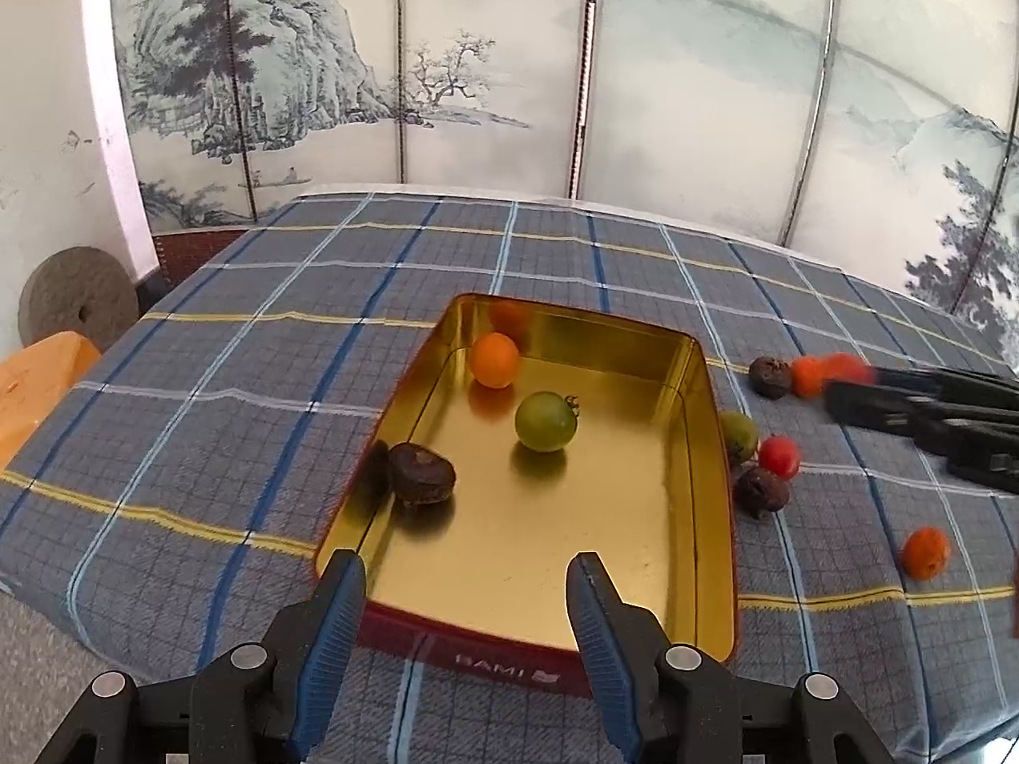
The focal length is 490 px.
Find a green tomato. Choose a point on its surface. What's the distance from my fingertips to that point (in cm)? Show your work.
Where the fingertips would meet: at (460, 561), depth: about 13.1 cm
Green tomato: at (545, 420), depth: about 27.7 cm
Ahead = object depth - fingertip depth = 27.7 - 13.1 = 14.6 cm
Right of the fingertips: about 4.8 cm
Down from the fingertips: about -4.2 cm
Straight-line distance = sqrt(ahead^2 + right^2 + down^2) = sqrt(14.6^2 + 4.8^2 + (-4.2)^2) = 15.9 cm
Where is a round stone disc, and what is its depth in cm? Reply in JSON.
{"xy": [75, 307], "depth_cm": 116.8}
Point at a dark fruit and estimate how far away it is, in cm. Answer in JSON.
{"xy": [770, 377], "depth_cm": 33.4}
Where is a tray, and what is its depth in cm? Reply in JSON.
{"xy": [717, 499], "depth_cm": 22.5}
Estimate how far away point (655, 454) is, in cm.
29.8
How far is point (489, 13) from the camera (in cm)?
76.5
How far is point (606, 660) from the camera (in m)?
0.082
